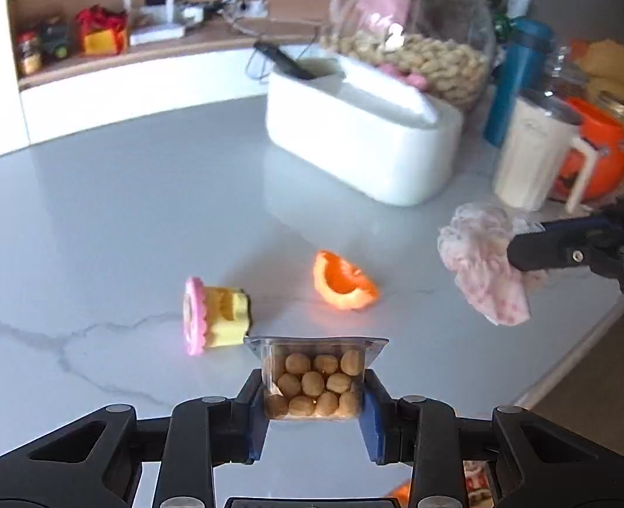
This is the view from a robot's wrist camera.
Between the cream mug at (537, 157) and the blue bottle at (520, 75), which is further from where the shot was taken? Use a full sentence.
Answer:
For the blue bottle at (520, 75) versus the cream mug at (537, 157), the deeper object is the blue bottle.
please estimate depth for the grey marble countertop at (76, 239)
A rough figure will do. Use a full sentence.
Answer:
The camera's distance to the grey marble countertop at (76, 239) comes out to 41 centimetres.
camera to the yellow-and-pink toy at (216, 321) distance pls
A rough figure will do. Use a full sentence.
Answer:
The camera is separated from the yellow-and-pink toy at (216, 321) by 29 centimetres.
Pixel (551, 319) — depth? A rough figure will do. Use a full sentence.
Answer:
Pixel (551, 319) has a depth from the camera of 36 centimetres.
